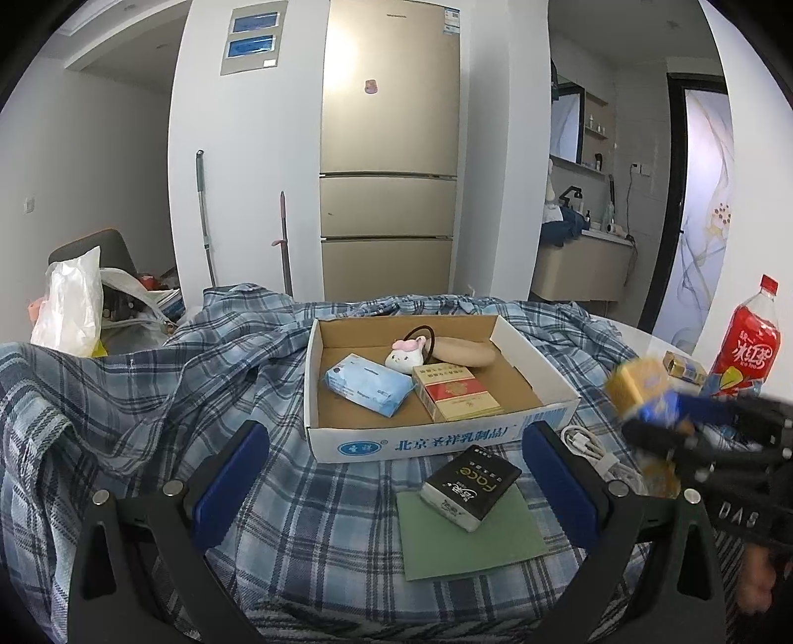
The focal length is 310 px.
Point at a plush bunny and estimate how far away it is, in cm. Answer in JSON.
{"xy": [406, 356], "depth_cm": 32.0}
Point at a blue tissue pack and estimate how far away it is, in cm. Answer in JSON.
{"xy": [367, 383], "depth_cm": 27.5}
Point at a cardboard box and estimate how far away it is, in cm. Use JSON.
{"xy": [342, 432], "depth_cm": 19.9}
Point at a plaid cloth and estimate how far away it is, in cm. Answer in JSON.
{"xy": [310, 558], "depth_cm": 14.8}
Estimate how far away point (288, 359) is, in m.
0.35
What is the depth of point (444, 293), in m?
1.28
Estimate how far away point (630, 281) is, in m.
1.65
